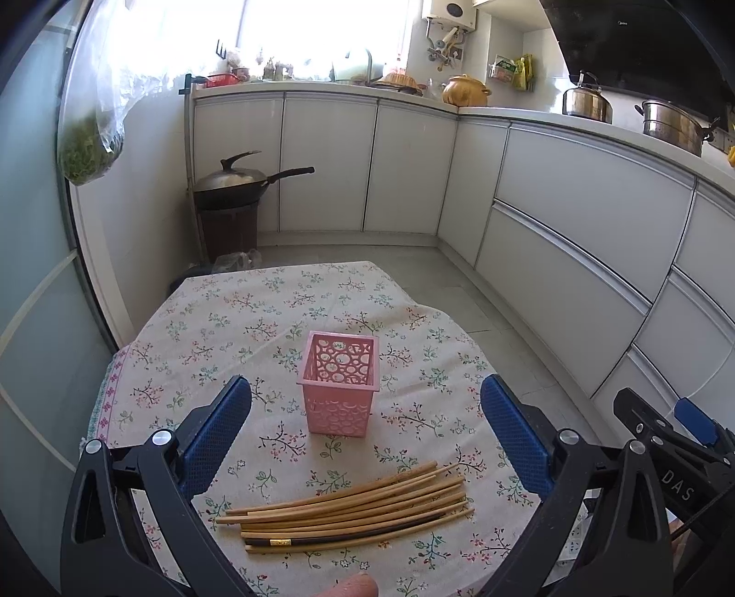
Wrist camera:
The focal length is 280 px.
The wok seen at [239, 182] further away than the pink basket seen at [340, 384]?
yep
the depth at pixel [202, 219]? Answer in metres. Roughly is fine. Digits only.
0.91
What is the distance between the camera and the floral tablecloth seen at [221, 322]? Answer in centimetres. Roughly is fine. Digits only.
44
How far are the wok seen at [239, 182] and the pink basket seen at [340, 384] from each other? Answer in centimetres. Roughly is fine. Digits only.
87
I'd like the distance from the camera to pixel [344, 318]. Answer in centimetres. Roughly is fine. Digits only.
49
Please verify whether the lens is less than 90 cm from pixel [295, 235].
nope
